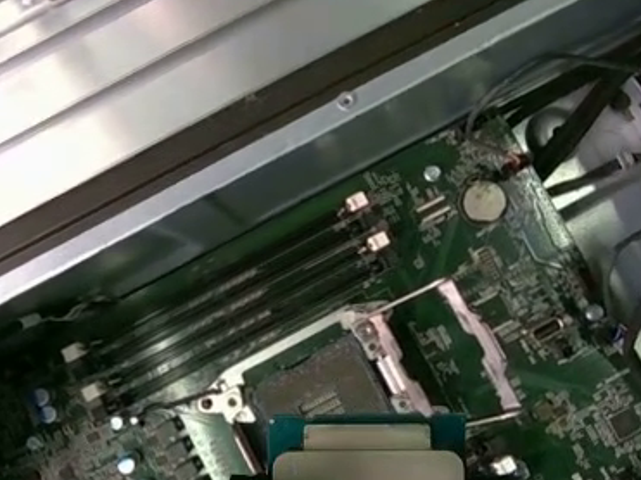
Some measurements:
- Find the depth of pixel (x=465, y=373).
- 32.1 cm
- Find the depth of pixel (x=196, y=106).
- 35.8 cm
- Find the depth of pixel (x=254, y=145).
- 18.3 cm
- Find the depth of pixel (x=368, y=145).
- 29.1 cm
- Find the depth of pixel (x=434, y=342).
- 32.3 cm
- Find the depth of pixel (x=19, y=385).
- 32.7 cm
